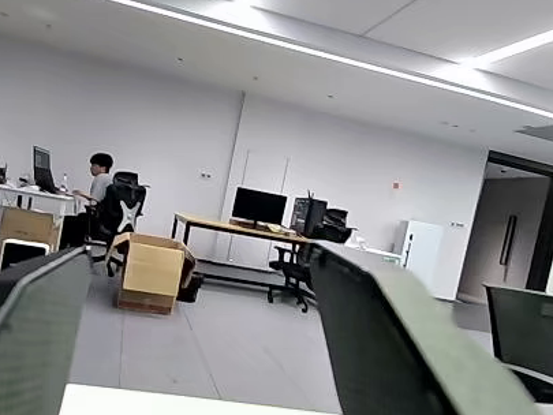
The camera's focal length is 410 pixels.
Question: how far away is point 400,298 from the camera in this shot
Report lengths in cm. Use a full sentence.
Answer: The camera is separated from point 400,298 by 7.2 centimetres.

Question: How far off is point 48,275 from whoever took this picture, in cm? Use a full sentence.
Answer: Looking through the camera, point 48,275 is about 7.1 centimetres away.

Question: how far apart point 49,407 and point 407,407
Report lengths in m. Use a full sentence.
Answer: The 3D distance between point 49,407 and point 407,407 comes to 0.062 metres.

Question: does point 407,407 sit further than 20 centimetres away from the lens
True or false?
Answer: false

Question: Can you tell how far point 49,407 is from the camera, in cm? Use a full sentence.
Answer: Point 49,407 has a depth from the camera of 7.2 centimetres.

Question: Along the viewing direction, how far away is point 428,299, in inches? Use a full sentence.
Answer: Along the camera's viewing axis, point 428,299 is 2.9 inches out.

